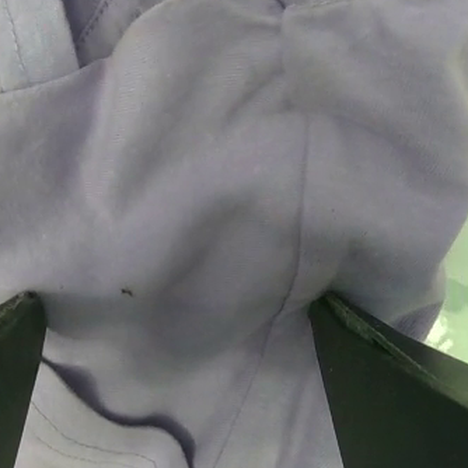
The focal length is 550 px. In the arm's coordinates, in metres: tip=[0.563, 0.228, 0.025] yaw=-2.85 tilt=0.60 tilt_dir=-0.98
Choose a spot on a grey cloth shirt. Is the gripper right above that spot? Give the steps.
Grey cloth shirt: pixel (195, 126)
Going straight down, the gripper lands at: (175, 300)
Error right in the image ≈ 0.007 m
Error up in the image ≈ 0.047 m
Image right, in the arm's axes = (cos(yaw), sin(yaw)) = (cos(-2.85), sin(-2.85)) = (-0.958, -0.287)
Image up, in the arm's axes = (-sin(yaw), cos(yaw)) = (0.287, -0.958)
Move = error right · image right + error up · image up = 0.007 · (-0.958, -0.287) + 0.047 · (0.287, -0.958) = (0.007, -0.047) m
Target = tip + move = (0.563, 0.228) + (0.007, -0.047) = (0.570, 0.181) m
Length of the move = √(0.007² + (-0.047)²) = 0.048 m
Lined up (within 0.02 m)? 0.048 ≥ 0.02, so no
